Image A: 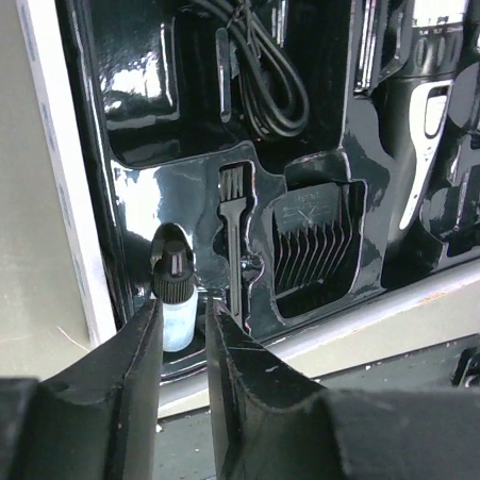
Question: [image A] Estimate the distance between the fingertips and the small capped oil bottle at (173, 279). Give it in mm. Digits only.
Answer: 15

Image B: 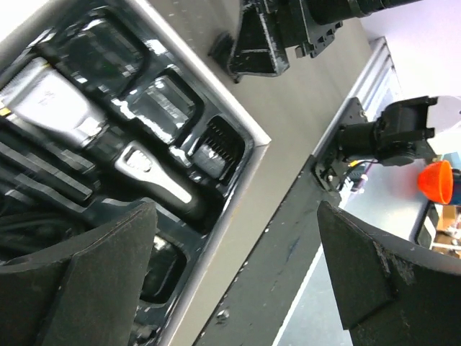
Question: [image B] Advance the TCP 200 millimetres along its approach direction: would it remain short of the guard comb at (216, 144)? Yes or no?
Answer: No

